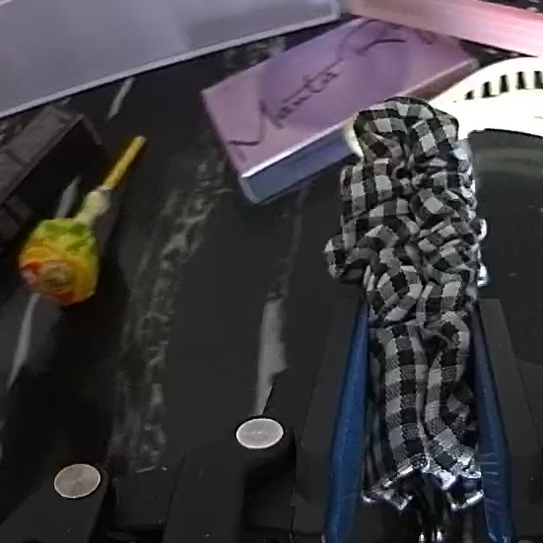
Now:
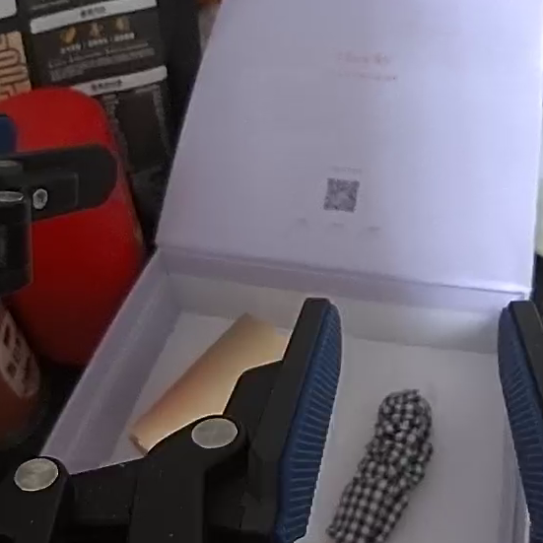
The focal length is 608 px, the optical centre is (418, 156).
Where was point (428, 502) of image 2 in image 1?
out of view
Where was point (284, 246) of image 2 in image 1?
out of view
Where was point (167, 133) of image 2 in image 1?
out of view
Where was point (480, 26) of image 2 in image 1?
out of view
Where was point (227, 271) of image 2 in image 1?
out of view
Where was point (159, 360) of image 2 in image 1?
out of view
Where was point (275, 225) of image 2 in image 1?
out of view
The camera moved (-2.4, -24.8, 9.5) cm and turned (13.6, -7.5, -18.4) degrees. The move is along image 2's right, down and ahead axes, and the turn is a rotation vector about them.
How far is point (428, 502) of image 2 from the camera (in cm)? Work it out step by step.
Same point in image 1: out of view, so can't triangulate
Depth: about 27.3 cm
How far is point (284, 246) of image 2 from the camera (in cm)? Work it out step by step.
Same point in image 1: out of view, so can't triangulate
Depth: about 33.8 cm
